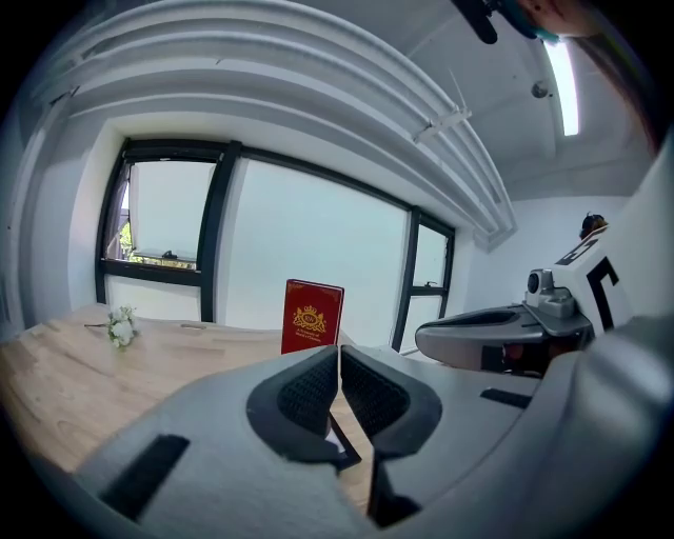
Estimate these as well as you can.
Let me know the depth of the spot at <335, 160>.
roughly 97 centimeters
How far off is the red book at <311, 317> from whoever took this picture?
roughly 43 centimeters
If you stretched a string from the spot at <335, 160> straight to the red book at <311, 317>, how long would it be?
roughly 103 centimeters
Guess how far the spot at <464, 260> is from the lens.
roughly 179 centimeters
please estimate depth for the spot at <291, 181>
roughly 104 centimeters
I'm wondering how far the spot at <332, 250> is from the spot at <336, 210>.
roughly 32 centimeters
